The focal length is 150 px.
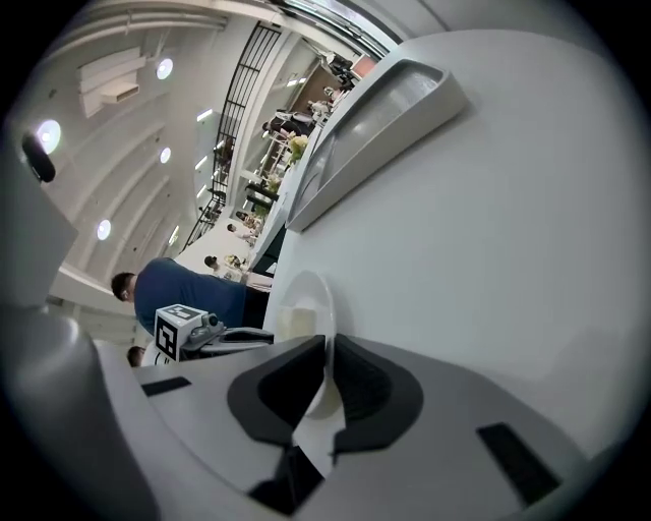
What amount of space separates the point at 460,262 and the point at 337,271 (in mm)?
107

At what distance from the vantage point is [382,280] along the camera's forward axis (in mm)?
102

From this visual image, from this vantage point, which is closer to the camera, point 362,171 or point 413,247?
point 413,247

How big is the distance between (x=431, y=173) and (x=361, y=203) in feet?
0.245

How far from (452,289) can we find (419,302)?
19 mm

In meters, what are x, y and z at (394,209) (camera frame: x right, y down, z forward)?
(0.052, -0.040, 0.111)

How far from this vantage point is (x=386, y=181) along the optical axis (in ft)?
0.418

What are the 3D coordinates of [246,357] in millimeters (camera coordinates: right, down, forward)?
(-40, 48, 63)

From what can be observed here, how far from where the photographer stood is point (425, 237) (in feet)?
0.273

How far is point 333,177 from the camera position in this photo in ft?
0.505

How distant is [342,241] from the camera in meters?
0.161

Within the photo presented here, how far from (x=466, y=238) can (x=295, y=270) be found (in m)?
0.238

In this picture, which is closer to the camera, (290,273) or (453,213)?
(453,213)

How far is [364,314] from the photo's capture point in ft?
0.347

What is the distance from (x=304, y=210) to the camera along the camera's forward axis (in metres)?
0.217

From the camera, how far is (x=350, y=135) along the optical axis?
0.694 ft

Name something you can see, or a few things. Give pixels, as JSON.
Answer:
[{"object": "food", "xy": [293, 323]}]

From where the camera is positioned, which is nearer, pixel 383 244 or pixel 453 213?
pixel 453 213
